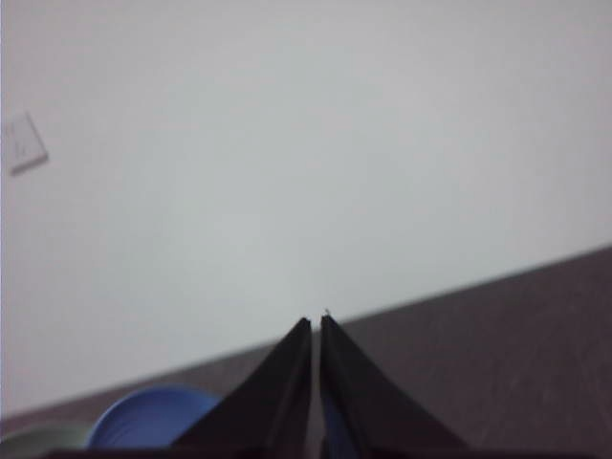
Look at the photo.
How much is the distance from the green plate at 38,437 to the spot at pixel 297,394? Use m. Answer: From the green plate at 38,437 to the spot at pixel 297,394 it is 0.443m.
Estimate the distance between the camera and the spot at pixel 276,160. Use m. Answer: From the lens, the spot at pixel 276,160 is about 0.755m away.
depth of the green plate at 38,437
Use m. Answer: Along the camera's viewing axis, the green plate at 38,437 is 0.411m out.
Let me know whether the spot at pixel 389,404 is farther from the camera than 0.18m. Answer: Nope.
Let me check the distance from the spot at pixel 418,151 to the spot at pixel 389,404. Use m. Answer: Measured in 3D, the distance from the spot at pixel 418,151 to the spot at pixel 389,404 is 0.684m.
